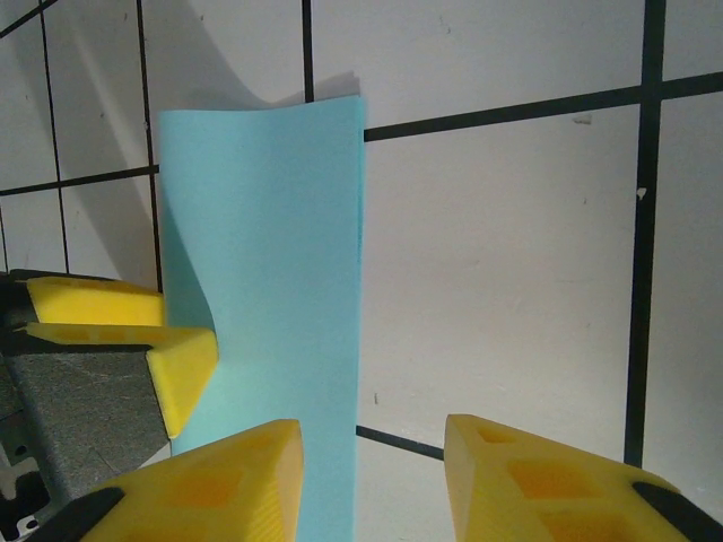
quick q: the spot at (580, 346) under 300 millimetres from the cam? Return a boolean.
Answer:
True
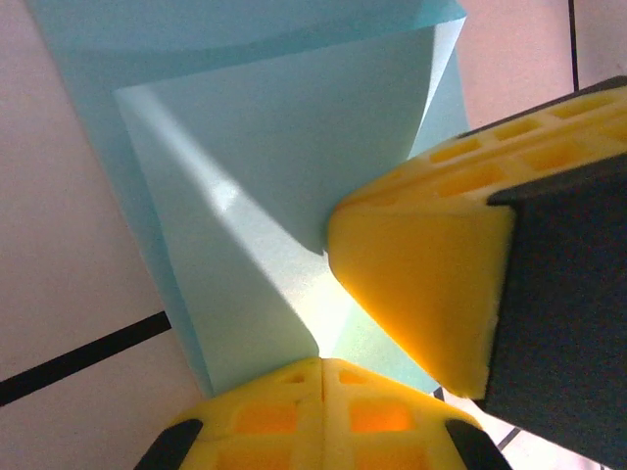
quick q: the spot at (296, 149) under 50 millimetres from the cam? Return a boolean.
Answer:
False
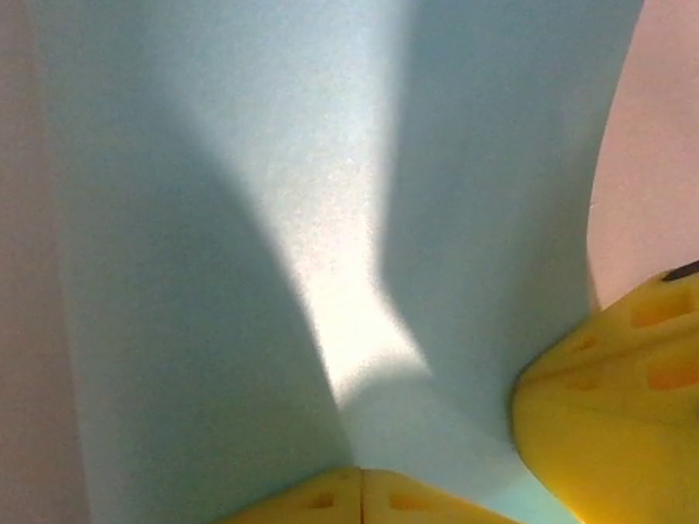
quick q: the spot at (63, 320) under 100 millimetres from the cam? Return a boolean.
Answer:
True
